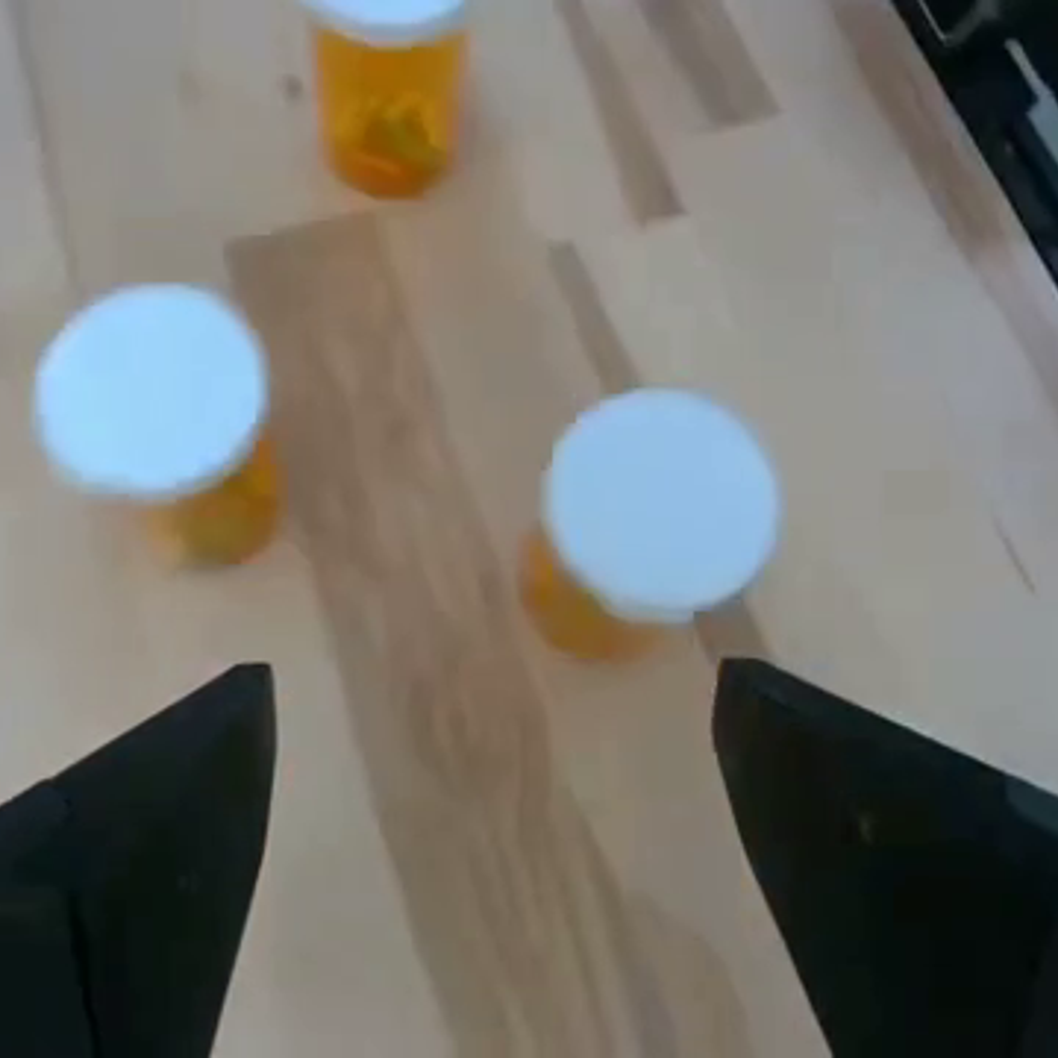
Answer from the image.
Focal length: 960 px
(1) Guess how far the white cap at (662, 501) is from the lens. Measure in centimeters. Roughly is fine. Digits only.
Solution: 18
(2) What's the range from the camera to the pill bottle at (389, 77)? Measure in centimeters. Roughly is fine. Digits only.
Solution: 24
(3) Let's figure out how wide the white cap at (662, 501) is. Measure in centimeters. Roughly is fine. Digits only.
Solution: 4
